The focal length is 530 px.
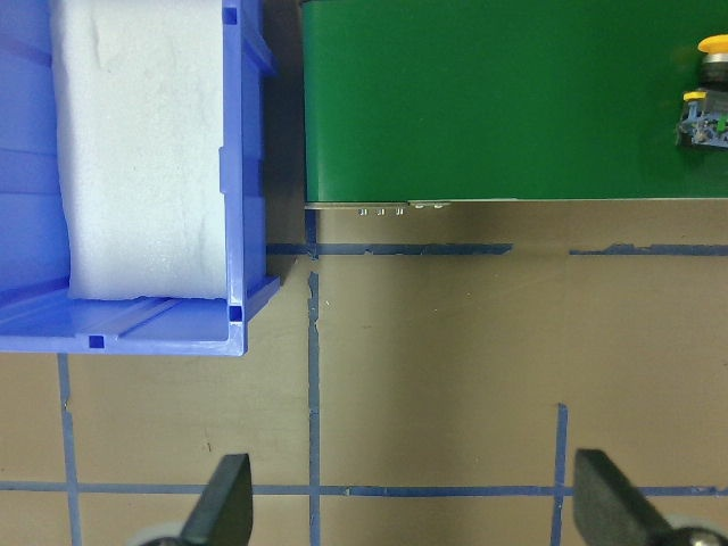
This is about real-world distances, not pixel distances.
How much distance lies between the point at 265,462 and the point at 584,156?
39.7 cm

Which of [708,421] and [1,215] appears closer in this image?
[1,215]

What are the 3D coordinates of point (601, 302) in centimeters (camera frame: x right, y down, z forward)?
(21.9, 2.5, 49.4)

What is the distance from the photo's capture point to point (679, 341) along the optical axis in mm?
499

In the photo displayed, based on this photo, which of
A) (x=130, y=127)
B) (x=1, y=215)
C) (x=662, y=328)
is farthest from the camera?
(x=662, y=328)

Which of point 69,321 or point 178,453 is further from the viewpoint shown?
point 178,453

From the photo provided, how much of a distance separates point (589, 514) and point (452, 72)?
1.113 feet

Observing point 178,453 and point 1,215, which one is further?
point 178,453

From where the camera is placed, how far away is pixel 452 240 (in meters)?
0.49

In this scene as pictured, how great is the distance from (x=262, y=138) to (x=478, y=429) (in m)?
0.34

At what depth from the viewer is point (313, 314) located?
1.626 feet

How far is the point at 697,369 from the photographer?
1.648 ft

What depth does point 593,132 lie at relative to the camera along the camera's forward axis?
40.3 cm

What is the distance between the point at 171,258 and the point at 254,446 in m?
0.20

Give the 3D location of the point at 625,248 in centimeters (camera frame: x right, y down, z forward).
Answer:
(23.8, -2.5, 48.7)

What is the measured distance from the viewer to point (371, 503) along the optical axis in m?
0.52

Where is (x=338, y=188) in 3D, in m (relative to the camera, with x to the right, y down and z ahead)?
(-0.022, -0.067, 0.408)

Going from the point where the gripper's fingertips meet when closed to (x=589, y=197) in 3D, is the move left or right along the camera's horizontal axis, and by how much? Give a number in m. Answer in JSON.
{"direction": "right", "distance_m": 0.160}

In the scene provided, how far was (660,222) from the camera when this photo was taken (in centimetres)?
48.4

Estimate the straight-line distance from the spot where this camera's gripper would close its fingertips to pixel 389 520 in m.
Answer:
0.41

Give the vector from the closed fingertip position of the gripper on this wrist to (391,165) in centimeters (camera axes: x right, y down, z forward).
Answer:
(0.7, -14.2, 24.5)

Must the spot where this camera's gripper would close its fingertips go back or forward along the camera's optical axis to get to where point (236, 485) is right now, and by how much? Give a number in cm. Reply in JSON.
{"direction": "back", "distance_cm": 2.9}

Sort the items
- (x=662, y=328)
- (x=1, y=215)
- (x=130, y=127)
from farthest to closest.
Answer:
(x=662, y=328)
(x=130, y=127)
(x=1, y=215)

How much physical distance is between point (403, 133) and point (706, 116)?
23.0 centimetres

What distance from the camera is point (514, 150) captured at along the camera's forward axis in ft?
1.33

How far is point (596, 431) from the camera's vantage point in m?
0.51

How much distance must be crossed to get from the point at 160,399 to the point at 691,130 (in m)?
0.51
